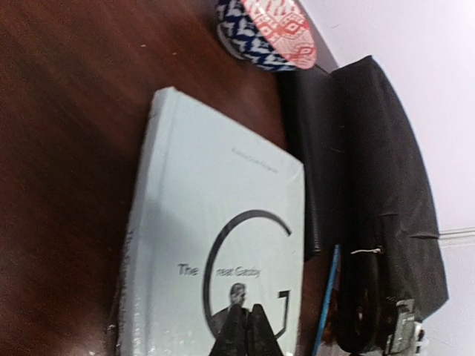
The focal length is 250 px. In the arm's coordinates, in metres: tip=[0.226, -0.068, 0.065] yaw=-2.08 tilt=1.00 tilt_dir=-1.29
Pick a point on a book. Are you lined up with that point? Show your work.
Book: pixel (215, 239)
Where the gripper would land if lowered vertically: (188, 296)
Offset right in the picture ~ 0.018 m
Offset up in the picture ~ 0.031 m
Picture right, in the arm's axes = (cos(yaw), sin(yaw)) = (cos(-2.08), sin(-2.08)) = (-0.487, -0.873)
Picture up, in the arm's axes = (-sin(yaw), cos(yaw)) = (0.873, -0.487)
Move = offset right * picture right + offset up * picture up = 0.018 * (-0.487, -0.873) + 0.031 * (0.873, -0.487) = (0.018, -0.031) m
Target = tip + move = (0.226, -0.068) + (0.018, -0.031) = (0.244, -0.099) m
Length of the move = sqrt(0.018**2 + (-0.031)**2) = 0.036 m
Lined up (within 0.02 m)? 0.036 >= 0.02, so no
